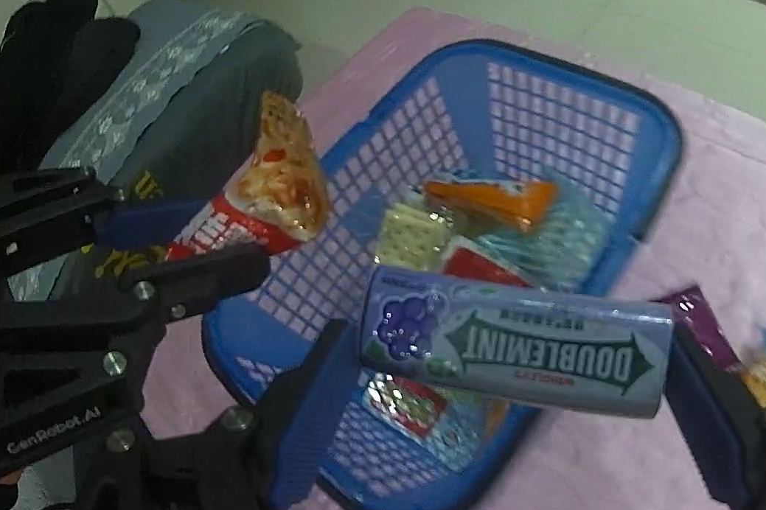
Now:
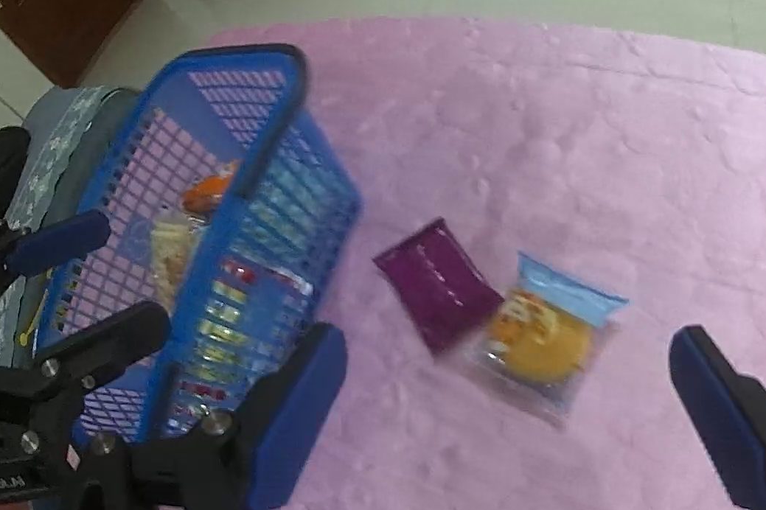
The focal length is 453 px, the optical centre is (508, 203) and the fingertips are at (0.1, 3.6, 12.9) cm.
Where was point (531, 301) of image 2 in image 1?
out of view
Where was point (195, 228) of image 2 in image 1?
[444, 224]
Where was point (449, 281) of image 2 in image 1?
[705, 337]
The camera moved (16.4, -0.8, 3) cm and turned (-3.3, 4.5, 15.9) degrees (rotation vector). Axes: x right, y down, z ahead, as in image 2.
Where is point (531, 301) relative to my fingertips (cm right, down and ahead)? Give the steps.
Match in image 1: out of view, so can't triangulate
Depth ≈ 23.1 cm
Right of the camera = (x - centre x) × depth / focal length = (531 - 508) × 23.1 / 453 = 1.2 cm
Down from the camera = (y - centre y) × depth / focal length = (301 - 203) × 23.1 / 453 = 5.0 cm
From the fingertips = (right, down, depth) - fingertips = (1.2, 5.0, 23.1) - (0.1, 3.6, 12.9) = (1.1, 1.4, 10.2) cm
Would the fingertips close on that exact spot? no
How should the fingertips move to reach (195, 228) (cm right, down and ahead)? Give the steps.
Match in image 1: (444, 224)
Lens distortion: too large to triangulate
Depth ≈ 25.4 cm
Right of the camera ≈ -21.3 cm
Down from the camera ≈ 1.7 cm
From the fingertips = (right, down, depth) - fingertips = (-21.3, 1.7, 25.4) - (0.1, 3.6, 12.9) = (-21.4, -1.9, 12.5) cm
Would the fingertips close on that exact spot? no
